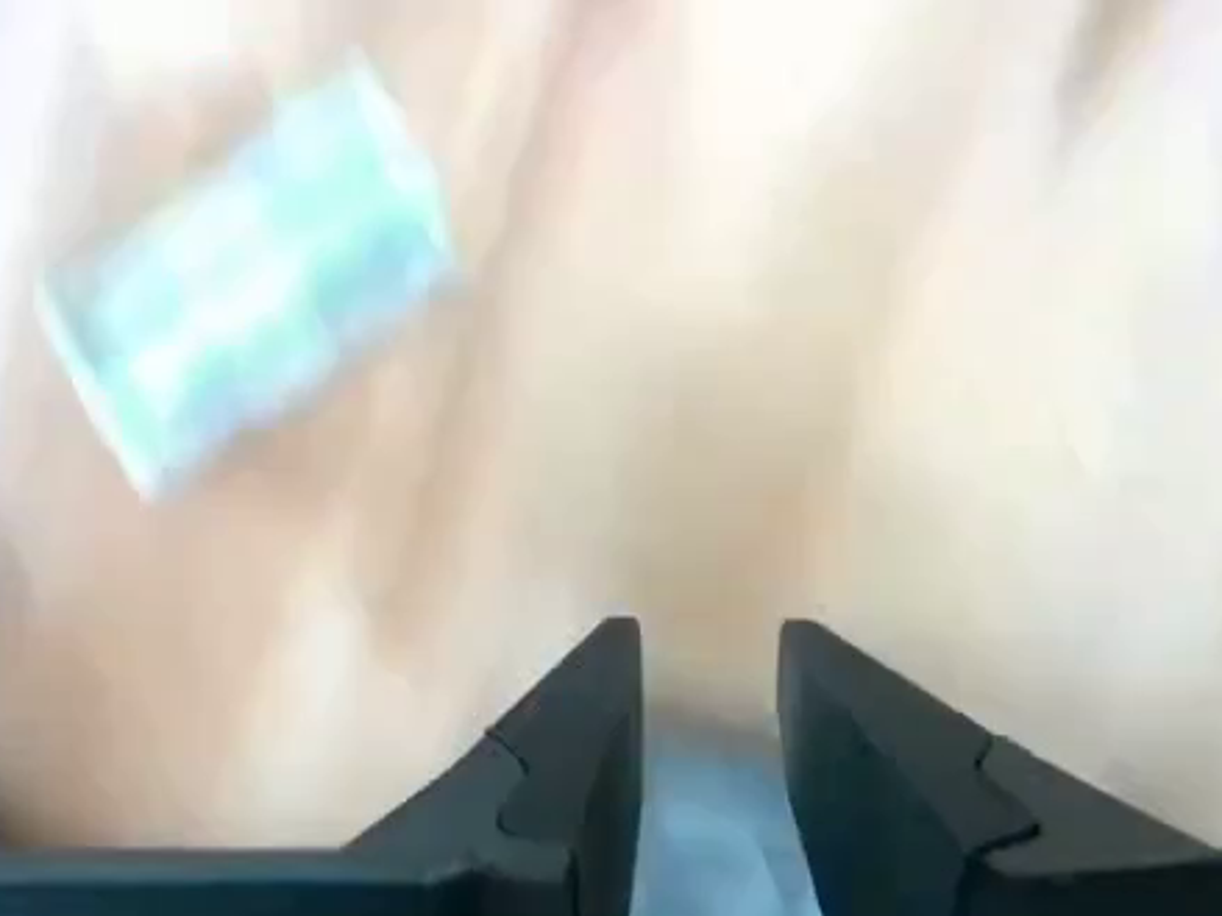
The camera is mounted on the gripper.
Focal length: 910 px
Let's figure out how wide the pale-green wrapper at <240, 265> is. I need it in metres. 0.050 m or so.
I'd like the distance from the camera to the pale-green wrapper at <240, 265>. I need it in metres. That's 0.193 m.
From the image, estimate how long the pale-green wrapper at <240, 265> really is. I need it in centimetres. I'd say 9.3 cm.
